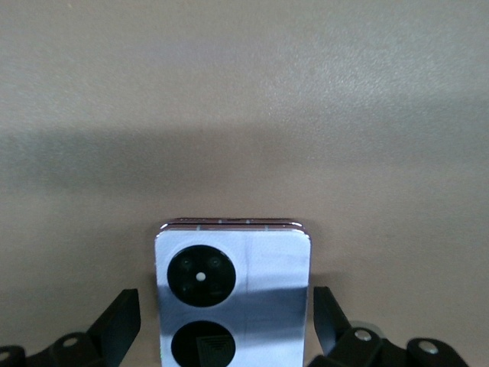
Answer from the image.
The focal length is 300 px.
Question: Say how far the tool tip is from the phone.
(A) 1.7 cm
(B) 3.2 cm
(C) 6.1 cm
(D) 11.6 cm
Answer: (B) 3.2 cm

